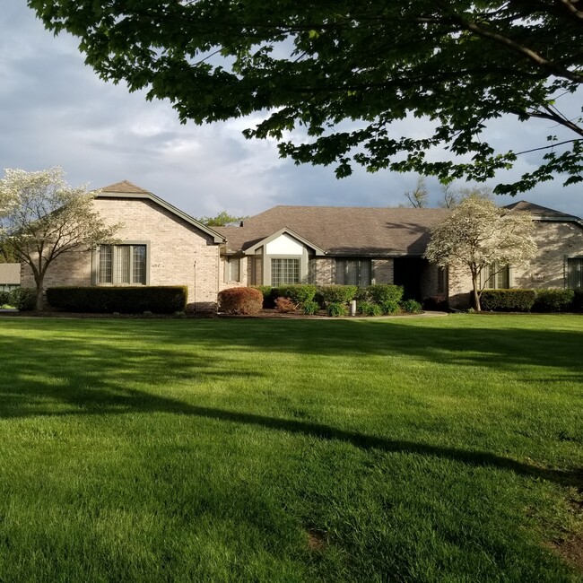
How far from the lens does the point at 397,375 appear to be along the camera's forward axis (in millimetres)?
7992

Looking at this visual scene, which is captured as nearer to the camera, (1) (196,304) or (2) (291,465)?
(2) (291,465)

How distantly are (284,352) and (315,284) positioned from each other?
17786mm

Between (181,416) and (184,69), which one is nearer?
(184,69)

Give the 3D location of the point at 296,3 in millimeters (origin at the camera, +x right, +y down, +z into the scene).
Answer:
(34, -1972, 3377)

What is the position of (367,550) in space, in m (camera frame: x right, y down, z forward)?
(0.44, 1.50, 2.86)

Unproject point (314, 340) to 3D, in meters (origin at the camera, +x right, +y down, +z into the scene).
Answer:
(0.60, 1.29, 13.04)

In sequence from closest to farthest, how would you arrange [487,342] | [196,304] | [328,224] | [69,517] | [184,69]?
1. [69,517]
2. [184,69]
3. [487,342]
4. [196,304]
5. [328,224]

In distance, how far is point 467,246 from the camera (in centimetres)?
2594

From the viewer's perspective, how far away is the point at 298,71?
420 centimetres

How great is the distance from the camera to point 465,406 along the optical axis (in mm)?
5992

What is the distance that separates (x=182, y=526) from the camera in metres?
3.07

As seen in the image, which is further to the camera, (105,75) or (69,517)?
(105,75)

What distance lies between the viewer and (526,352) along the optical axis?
1088 cm

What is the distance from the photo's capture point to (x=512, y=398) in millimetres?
6430

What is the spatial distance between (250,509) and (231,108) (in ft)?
9.94

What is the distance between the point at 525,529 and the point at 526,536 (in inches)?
4.0

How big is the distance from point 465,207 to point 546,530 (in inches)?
1000

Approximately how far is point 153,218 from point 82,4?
22.2m

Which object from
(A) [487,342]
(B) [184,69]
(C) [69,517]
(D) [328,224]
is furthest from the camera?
(D) [328,224]

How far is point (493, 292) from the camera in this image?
27.3 meters

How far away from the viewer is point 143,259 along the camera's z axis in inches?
979

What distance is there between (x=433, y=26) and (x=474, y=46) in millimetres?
413
